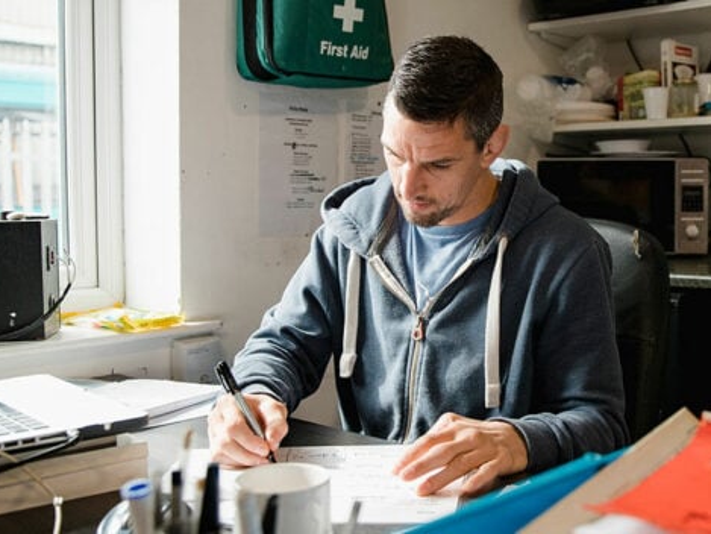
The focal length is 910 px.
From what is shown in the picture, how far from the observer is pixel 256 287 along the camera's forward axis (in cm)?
211

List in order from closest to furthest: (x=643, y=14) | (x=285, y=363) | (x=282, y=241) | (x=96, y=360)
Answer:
1. (x=285, y=363)
2. (x=96, y=360)
3. (x=282, y=241)
4. (x=643, y=14)

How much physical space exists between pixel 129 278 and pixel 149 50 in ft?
1.64

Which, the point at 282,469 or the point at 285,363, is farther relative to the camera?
the point at 285,363

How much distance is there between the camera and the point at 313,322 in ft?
4.97

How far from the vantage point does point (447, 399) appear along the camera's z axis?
4.61 ft

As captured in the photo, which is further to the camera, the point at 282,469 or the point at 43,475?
the point at 43,475

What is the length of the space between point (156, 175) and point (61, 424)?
3.15ft

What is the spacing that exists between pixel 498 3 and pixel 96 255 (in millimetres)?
1431

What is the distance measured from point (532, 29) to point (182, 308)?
1523 mm

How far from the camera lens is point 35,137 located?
201 cm

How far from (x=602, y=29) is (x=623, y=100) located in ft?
0.81

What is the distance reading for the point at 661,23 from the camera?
269cm

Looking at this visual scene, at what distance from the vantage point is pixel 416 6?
245 centimetres

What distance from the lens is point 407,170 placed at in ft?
4.51

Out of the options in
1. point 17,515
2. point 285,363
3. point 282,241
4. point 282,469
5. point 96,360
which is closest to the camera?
point 282,469

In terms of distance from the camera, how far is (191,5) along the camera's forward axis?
6.31ft

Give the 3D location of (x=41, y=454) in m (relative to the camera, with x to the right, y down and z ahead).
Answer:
(-0.35, 0.21, 1.05)

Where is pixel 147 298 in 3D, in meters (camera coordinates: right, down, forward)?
(-0.45, 0.07, 2.04)

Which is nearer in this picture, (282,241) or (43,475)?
(43,475)

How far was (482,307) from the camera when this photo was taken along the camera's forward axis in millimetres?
1391

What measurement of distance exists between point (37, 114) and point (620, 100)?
1.71 metres

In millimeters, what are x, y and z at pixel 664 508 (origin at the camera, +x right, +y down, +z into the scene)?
(182, 143, 527)
